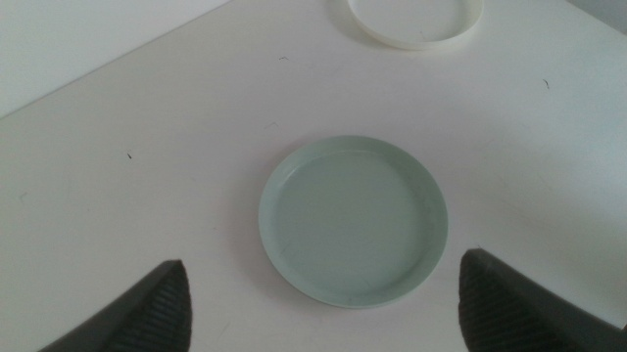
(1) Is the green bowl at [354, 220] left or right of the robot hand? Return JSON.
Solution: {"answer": "right"}
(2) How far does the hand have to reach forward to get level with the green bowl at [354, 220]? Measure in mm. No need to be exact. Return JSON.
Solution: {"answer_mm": 319}
